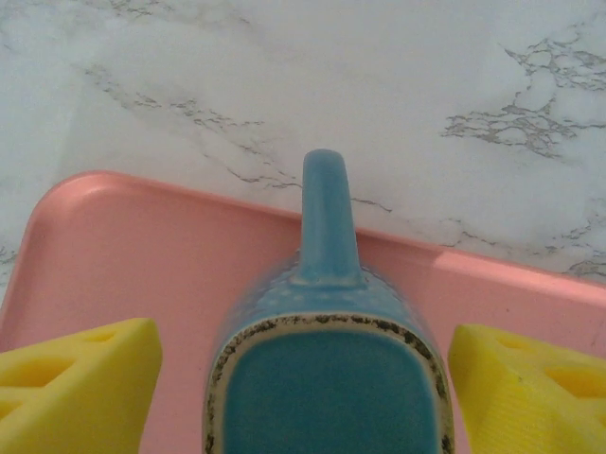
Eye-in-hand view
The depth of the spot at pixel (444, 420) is 2.7 in.
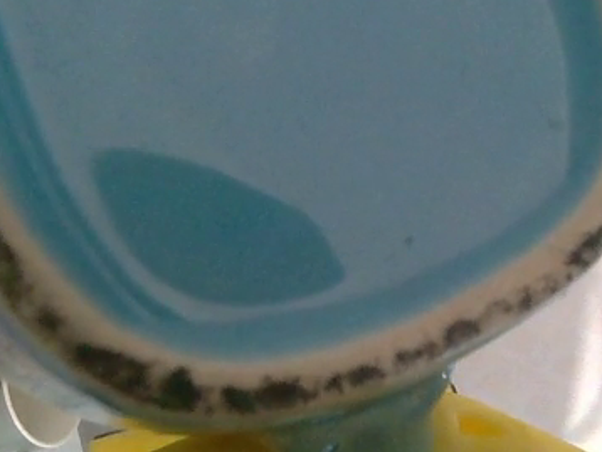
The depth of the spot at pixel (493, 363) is 23.3 in.
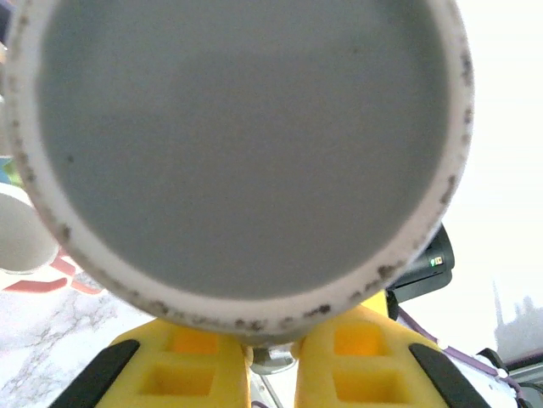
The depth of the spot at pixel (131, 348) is 2.4 in.
